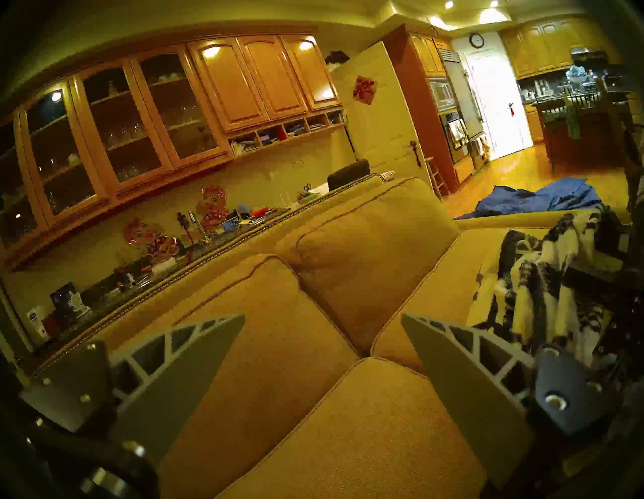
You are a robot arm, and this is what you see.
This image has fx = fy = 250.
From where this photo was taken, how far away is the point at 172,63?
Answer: 4.9 ft
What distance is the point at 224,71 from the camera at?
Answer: 5.6 ft
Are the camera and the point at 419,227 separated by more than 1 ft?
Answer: yes
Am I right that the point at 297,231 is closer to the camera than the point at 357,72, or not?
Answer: yes
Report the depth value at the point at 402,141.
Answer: 8.4 ft
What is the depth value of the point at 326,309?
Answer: 1.9 ft
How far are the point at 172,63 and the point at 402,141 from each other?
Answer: 7.3 ft
